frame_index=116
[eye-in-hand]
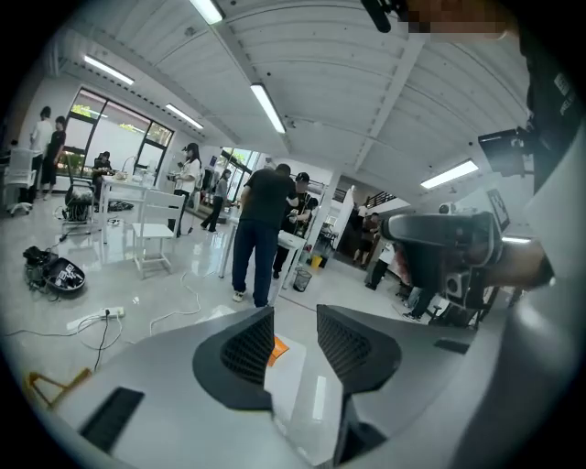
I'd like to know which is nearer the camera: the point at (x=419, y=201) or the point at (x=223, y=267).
Pretty sure it's the point at (x=223, y=267).
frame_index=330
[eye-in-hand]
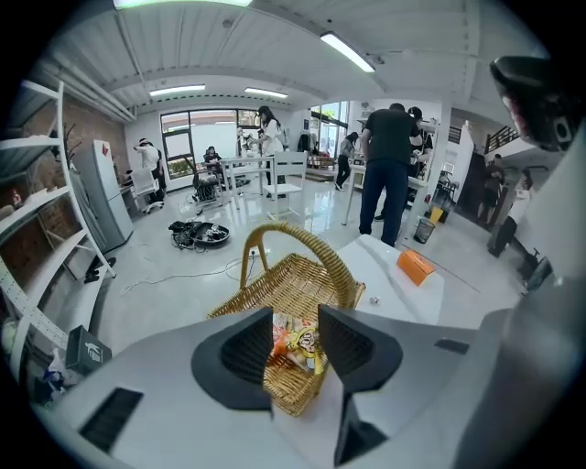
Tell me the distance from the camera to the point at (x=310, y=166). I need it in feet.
Somewhere near 17.9 ft.
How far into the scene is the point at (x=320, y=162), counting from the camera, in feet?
It's about 17.0 ft away.
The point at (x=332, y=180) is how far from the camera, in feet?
14.4 ft or so.
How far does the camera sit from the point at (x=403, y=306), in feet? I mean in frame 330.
The point at (x=403, y=306) sits about 1.3 ft away.
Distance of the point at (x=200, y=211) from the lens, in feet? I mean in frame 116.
Roughly 13.5 ft from the viewpoint.
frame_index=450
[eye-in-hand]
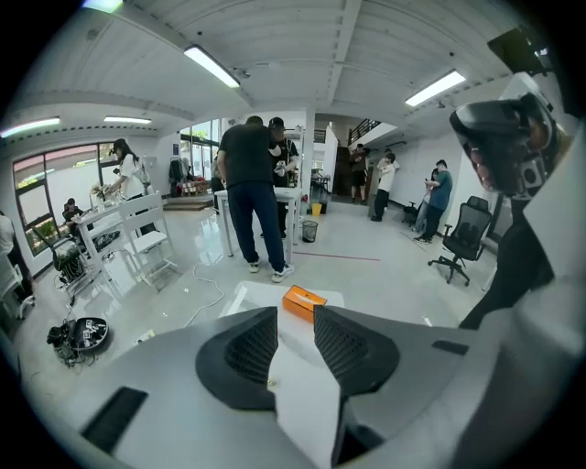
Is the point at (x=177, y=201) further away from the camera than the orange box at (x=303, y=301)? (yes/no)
yes
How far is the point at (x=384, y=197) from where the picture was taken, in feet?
The depth is 10.1 ft.
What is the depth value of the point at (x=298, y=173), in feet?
Roughly 9.3 ft.
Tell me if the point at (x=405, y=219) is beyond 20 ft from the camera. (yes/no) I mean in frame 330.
no
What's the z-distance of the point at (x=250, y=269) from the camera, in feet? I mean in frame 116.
I'd estimate 6.8 ft.
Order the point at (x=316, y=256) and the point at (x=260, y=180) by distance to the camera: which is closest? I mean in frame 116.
The point at (x=260, y=180).
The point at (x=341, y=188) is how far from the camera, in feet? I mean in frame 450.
It's about 16.7 ft away.
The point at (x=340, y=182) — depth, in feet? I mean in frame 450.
16.5 ft from the camera.
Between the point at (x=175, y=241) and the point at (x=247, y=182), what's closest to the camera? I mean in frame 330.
The closer one is the point at (x=175, y=241).
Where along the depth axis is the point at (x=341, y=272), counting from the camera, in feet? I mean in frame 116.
12.3 ft.
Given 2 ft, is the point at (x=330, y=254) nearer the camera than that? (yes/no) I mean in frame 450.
no
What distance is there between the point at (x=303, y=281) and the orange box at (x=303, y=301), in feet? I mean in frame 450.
Somewhere around 2.7 ft.
